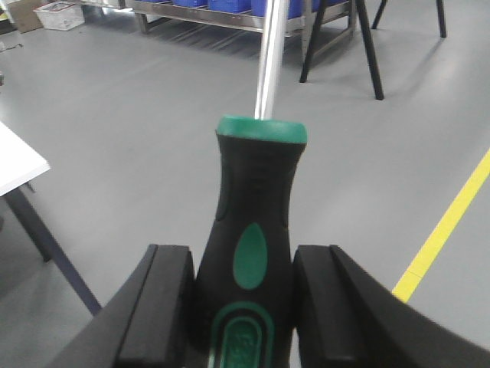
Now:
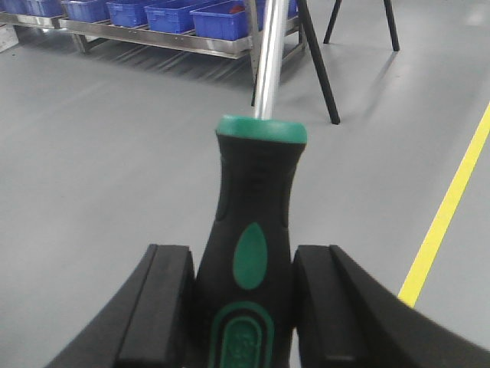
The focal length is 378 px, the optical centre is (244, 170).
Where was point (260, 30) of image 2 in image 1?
[313, 11]
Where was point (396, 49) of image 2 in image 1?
[443, 36]
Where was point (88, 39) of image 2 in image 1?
[149, 19]
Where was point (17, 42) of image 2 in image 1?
[83, 21]
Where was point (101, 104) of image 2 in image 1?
[161, 76]
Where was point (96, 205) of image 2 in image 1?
[159, 157]
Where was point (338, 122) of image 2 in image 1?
[382, 98]
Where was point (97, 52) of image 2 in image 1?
[157, 32]
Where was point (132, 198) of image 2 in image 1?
[191, 154]
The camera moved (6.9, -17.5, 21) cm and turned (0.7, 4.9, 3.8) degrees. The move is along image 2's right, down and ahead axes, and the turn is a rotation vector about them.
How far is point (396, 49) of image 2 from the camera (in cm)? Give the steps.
Same point in image 1: (443, 36)
Lens distortion: small
Corrected for the turn = (443, 36) rotated by (-0.7, -4.9, -3.8) degrees = (394, 35)
Shift in y = 35 - 49 = -14 px
Pixels from centre = 35 - 170 = -135 px
Depth = (focal length * move down - pixels from centre * move ahead) / shift = (378 * (-17.5) - (-135) * 21) / (-14) = (-6615 - (-2835)) / (-14) = -3780 / (-14) = 270.0 cm
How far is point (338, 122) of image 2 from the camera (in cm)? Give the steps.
Same point in image 1: (382, 98)
Lens distortion: small
Corrected for the turn = (382, 98) rotated by (-0.7, -4.9, -3.8) degrees = (341, 97)
Shift in y = 97 - 122 = -25 px
Pixels from centre = 97 - 170 = -73 px
Depth = (focal length * move down - pixels from centre * move ahead) / shift = (378 * (-17.5) - (-73) * 21) / (-25) = (-6615 - (-1533)) / (-25) = -5082 / (-25) = 203.3 cm
